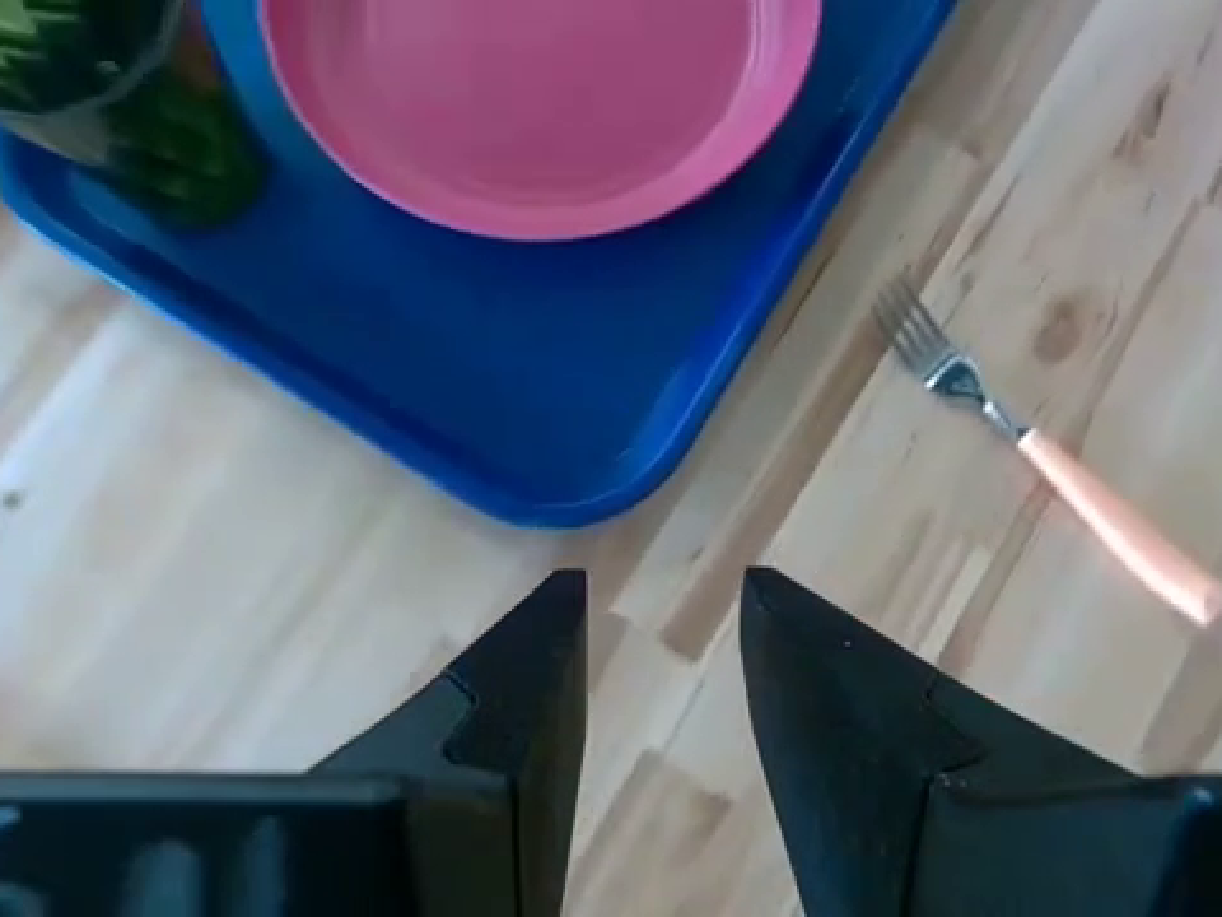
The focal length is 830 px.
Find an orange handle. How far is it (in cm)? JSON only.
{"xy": [1167, 571], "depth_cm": 36.8}
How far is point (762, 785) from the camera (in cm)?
35.4
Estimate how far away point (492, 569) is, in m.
0.366
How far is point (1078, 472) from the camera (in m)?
0.374
